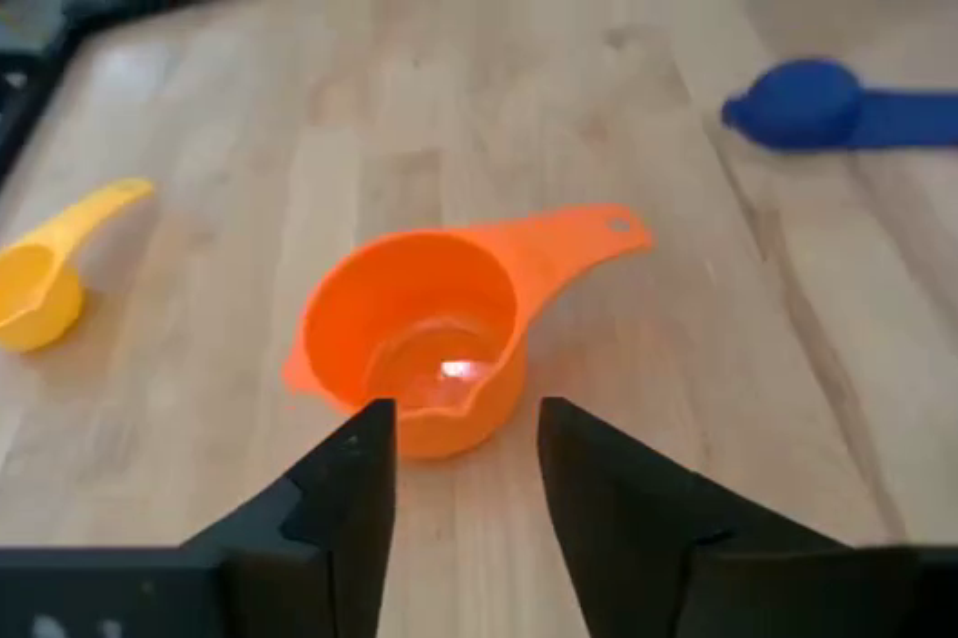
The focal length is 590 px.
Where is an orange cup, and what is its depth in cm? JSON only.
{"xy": [425, 305], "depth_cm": 26.0}
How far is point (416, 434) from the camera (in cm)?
21.0
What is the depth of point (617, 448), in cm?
8.3
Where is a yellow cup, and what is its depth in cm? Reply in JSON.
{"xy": [19, 298], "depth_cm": 34.2}
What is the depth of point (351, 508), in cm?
6.6
